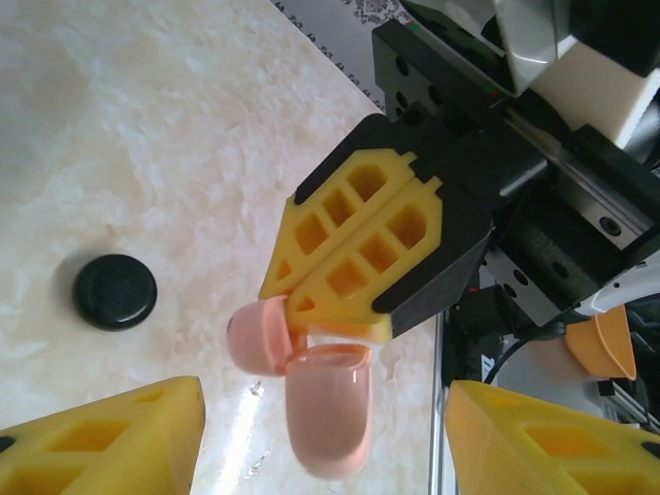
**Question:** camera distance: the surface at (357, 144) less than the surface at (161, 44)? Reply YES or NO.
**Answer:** YES.

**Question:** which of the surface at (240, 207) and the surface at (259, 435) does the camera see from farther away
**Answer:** The surface at (240, 207).

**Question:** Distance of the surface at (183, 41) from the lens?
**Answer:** 0.380 m.

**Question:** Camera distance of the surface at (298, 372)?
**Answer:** 0.096 m.

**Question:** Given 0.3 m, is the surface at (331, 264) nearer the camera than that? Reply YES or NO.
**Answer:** YES.

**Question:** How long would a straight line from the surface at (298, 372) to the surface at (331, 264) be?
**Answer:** 0.035 m.

